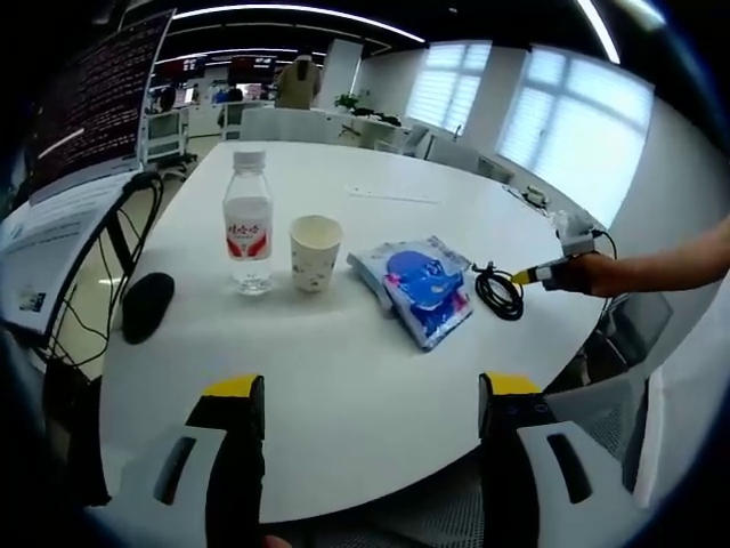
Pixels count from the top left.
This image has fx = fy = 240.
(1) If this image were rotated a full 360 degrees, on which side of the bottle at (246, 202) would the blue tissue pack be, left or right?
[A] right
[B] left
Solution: [A]
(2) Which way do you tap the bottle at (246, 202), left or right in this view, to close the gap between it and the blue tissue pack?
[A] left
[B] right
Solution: [B]
